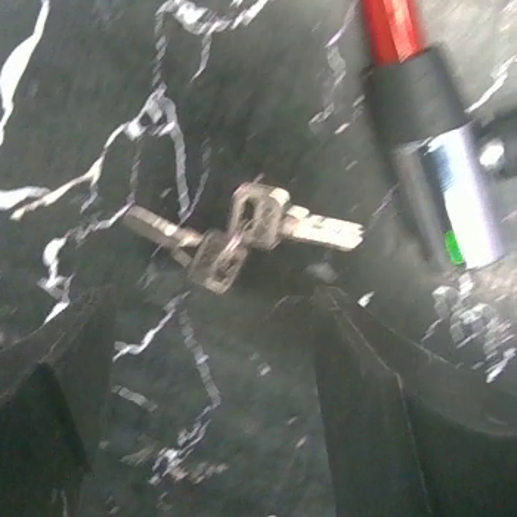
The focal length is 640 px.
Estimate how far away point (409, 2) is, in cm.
16.6
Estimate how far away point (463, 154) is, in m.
0.166
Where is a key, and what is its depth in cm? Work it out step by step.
Location: (271, 220)
Edge pixels: (231, 211), (362, 237)
Span in the image = √((362 − 231)² + (237 − 211)²) = 134 px
Physical span ≈ 4.2 cm
Depth = focal length × physical span / span in the image = 640 × 4.2 / 134 = 20.1 cm
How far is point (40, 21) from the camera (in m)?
0.193
